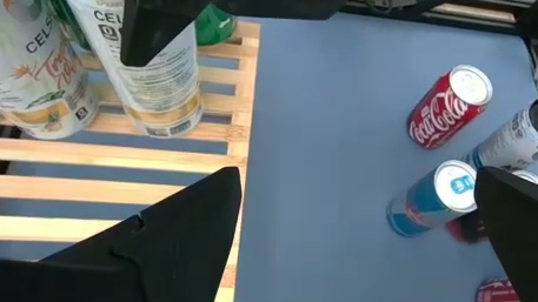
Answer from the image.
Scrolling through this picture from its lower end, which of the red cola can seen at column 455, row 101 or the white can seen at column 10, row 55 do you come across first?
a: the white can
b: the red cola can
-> b
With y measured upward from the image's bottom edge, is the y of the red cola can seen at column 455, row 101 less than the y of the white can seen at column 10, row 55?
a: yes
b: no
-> a
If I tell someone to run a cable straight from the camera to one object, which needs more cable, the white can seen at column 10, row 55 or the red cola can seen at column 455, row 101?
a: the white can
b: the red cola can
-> b
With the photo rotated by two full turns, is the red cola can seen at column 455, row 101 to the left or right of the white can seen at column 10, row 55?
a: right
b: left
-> a
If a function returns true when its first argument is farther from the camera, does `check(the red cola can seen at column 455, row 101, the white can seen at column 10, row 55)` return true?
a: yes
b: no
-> a
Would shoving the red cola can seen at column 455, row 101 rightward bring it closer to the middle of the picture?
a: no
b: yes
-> a
